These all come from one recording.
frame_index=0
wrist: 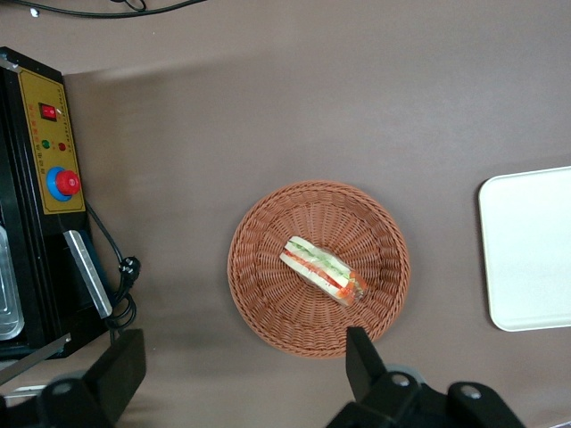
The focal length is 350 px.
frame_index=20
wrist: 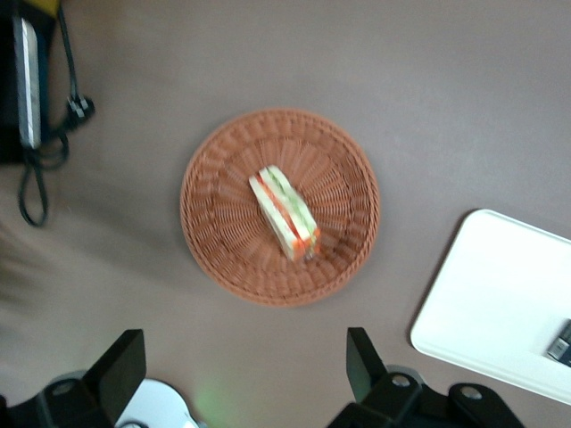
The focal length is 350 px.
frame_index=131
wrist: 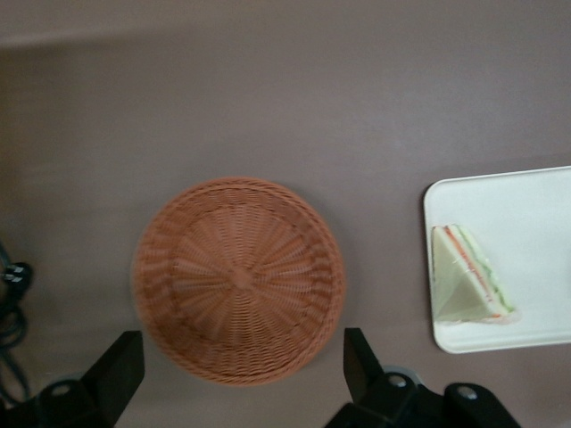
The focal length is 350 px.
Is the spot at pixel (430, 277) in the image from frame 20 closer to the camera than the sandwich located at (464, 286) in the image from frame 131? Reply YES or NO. NO
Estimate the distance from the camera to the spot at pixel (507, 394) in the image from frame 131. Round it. approx. 54 cm
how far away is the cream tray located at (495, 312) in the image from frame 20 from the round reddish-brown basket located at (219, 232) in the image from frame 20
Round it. approx. 48 cm
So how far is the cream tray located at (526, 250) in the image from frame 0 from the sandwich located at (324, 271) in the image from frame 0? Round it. approx. 36 cm
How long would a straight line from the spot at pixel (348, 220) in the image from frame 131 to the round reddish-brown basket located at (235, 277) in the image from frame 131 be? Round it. approx. 19 cm
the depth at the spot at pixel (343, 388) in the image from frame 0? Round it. approx. 63 cm
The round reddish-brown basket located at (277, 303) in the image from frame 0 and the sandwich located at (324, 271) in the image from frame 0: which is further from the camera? the round reddish-brown basket
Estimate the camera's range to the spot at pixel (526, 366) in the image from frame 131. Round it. approx. 53 cm
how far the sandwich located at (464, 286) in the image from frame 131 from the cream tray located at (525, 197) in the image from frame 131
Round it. approx. 17 cm
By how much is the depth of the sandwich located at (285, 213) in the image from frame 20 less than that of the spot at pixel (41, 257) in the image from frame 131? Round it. 8 cm
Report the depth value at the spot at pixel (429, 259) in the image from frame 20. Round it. approx. 57 cm
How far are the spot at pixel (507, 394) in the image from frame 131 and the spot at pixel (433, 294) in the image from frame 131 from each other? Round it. approx. 20 cm
